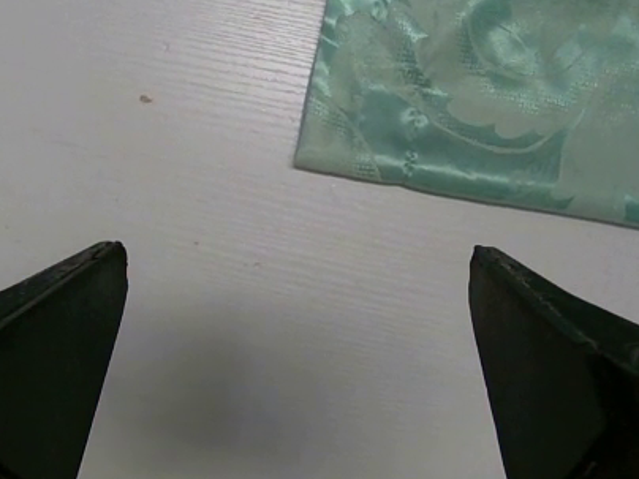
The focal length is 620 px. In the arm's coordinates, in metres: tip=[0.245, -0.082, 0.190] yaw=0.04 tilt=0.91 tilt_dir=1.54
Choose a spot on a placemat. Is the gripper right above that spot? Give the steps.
Placemat: pixel (516, 56)
Spot straight below the gripper: (276, 229)
Error right in the picture ≈ 0.127 m
Error up in the picture ≈ 0.093 m
Picture right, in the arm's axes = (cos(yaw), sin(yaw)) = (cos(0.04), sin(0.04)) = (0.999, 0.040)
Picture up, in the arm's axes = (-sin(yaw), cos(yaw)) = (-0.040, 0.999)
Move = error right × picture right + error up × picture up = 0.127 × (0.999, 0.040) + 0.093 × (-0.040, 0.999) = (0.123, 0.098) m
Target = tip + move = (0.245, -0.082) + (0.123, 0.098) = (0.368, 0.016) m
Length of the move = √(0.123² + 0.098²) = 0.157 m
Lined up (within 0.02 m)? 0.157 ≥ 0.02, so no
